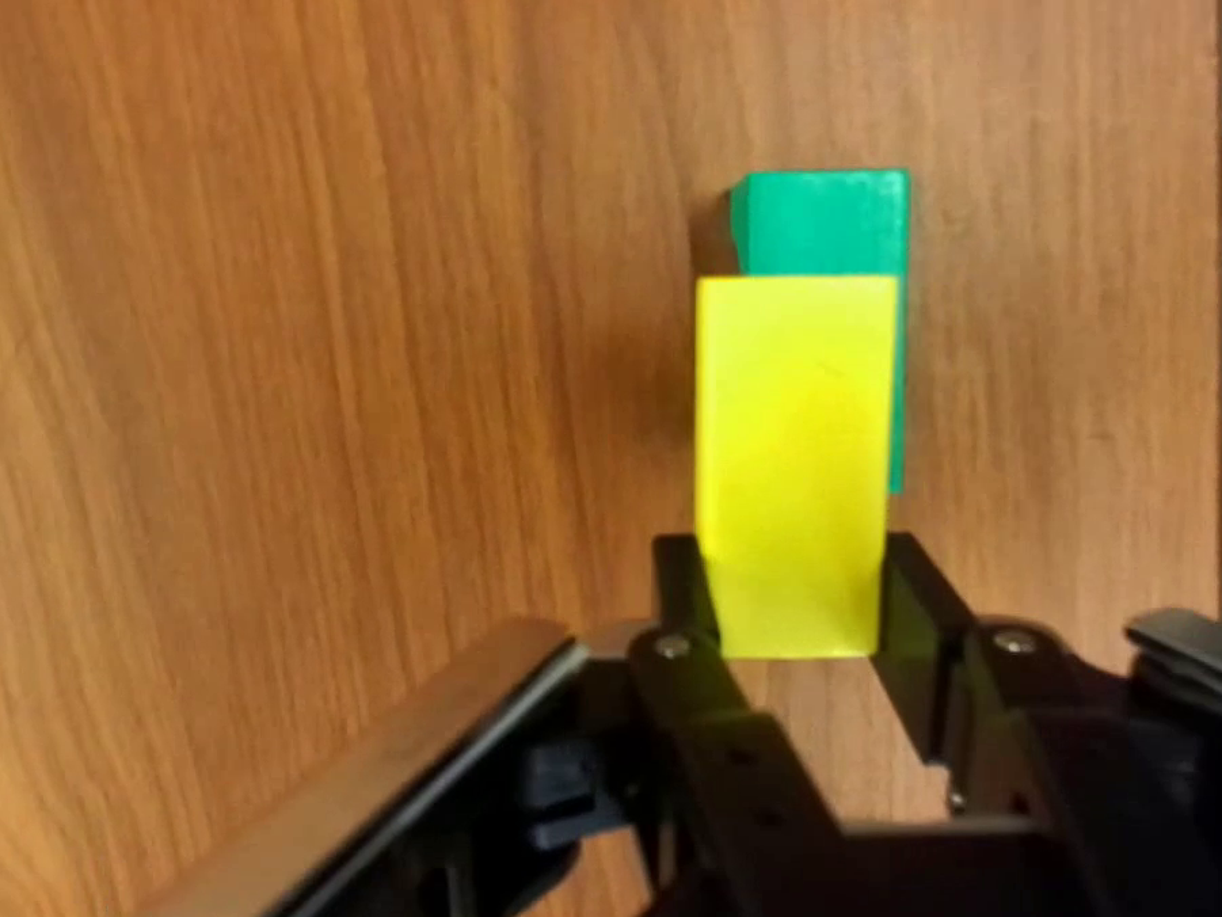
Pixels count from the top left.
Prompt: Before the grasp: does the yellow block at x=795, y=334 fit within a 1.7 in grip aperture?
a) Yes
b) No
Response: a) Yes

Prompt: how long is the yellow block at x=795, y=334 actually, not in the image
a) 8.2 in
b) 1.2 in
c) 2.3 in
d) 4.4 in
Response: c) 2.3 in

Prompt: What's the distance between the yellow block at x=795, y=334 and the green block at x=819, y=221?
a) 1.0 in
b) 1.5 in
c) 2.5 in
d) 3.9 in
Response: b) 1.5 in

Prompt: Given the green block at x=819, y=221 and the yellow block at x=795, y=334, return the one farther from the camera.
a) the yellow block
b) the green block
Response: b) the green block

